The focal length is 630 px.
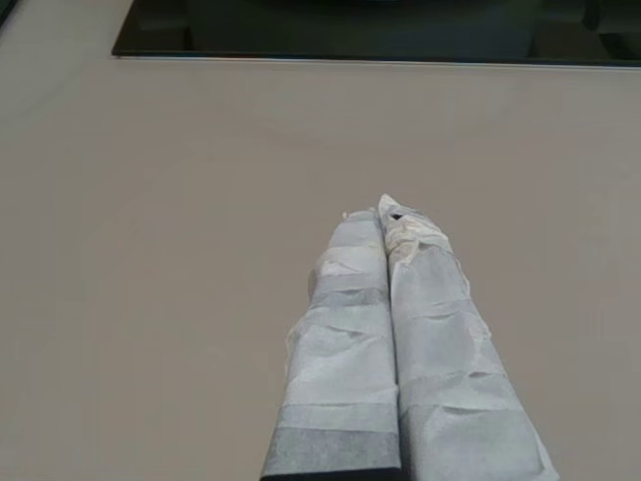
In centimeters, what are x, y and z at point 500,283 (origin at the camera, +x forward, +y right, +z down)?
(27.0, 7.9, 1.9)

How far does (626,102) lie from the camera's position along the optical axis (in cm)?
34.3

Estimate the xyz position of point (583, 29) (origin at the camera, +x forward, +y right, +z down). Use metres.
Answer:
(0.384, 0.162, -0.130)

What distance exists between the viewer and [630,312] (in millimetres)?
259

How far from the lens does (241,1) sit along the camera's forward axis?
1.352 ft

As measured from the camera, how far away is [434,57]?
0.369m

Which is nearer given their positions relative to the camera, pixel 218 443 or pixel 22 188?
pixel 218 443

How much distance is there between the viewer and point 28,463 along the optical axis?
22.8 centimetres

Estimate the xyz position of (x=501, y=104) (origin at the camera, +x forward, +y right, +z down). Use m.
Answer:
(0.343, 0.100, -0.075)

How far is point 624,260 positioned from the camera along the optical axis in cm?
27.6

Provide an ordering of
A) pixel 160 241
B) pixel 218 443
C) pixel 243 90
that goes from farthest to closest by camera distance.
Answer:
pixel 243 90, pixel 160 241, pixel 218 443

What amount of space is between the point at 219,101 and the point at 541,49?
0.193 m

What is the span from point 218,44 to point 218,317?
193 mm

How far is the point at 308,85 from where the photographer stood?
1.175 ft

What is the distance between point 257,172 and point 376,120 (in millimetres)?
72

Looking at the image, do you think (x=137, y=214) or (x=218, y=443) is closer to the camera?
(x=218, y=443)

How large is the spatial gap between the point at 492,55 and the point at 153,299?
0.241 m

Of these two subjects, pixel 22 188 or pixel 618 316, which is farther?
pixel 22 188

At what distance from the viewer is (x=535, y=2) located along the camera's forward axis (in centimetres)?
40.4

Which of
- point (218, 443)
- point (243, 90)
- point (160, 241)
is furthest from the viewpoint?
point (243, 90)

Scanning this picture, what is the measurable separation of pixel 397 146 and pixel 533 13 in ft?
0.500

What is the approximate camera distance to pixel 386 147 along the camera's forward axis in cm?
32.4

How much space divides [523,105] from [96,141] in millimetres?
231
